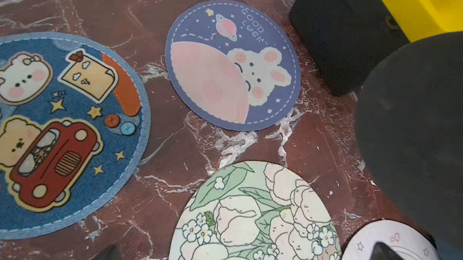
Would you mind estimating how wide the purple bunny coaster located at (233,64) is?
Around 17.7 centimeters.
Between the tulip coaster located at (255,245) and the blue bear-and-car coaster located at (27,133), what's the distance?
Around 23.0 centimeters.
Tell me the distance between the camera and the blue bear-and-car coaster located at (27,133).
Around 22.2 centimeters.
